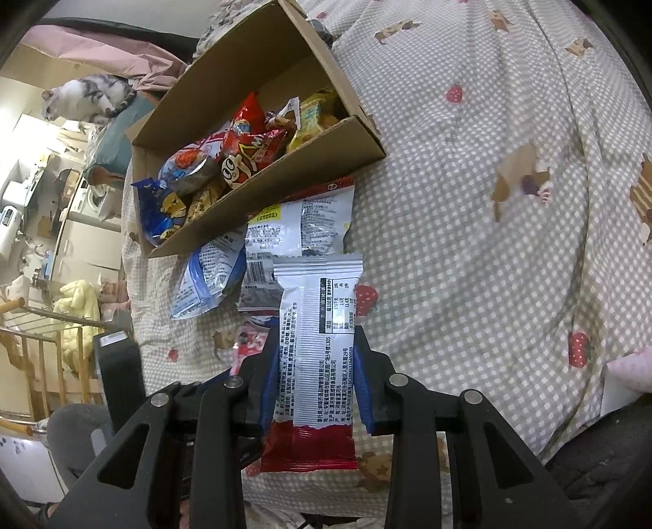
Input: How far away from the viewer does the point at (x=147, y=196) sit?
Output: roughly 0.225 m
Input: Give the depth of the point at (x=143, y=232) relative to the camera.
Output: roughly 0.250 m
Input: quick check: the point at (x=296, y=423) or the point at (x=308, y=178) closer to cam?
Output: the point at (x=296, y=423)
